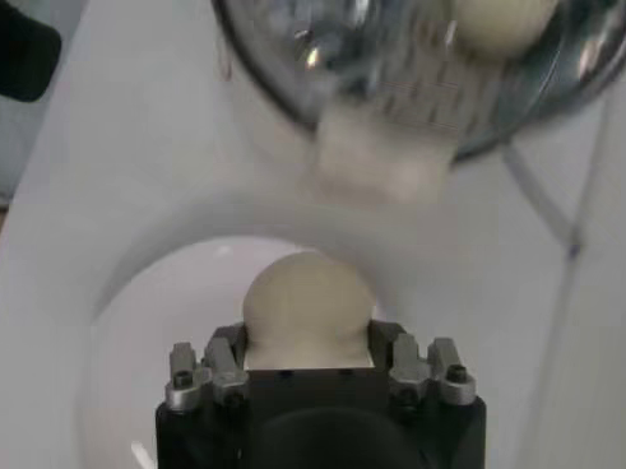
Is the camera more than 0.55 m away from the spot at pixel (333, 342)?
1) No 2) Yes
1

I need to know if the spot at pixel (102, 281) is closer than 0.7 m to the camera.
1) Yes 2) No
1

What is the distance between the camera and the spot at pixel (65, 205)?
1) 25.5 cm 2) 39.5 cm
2

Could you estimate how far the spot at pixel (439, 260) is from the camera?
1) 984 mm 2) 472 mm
2

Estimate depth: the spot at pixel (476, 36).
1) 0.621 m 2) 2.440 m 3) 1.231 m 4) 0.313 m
4

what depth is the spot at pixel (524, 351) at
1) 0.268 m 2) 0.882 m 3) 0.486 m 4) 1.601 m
3

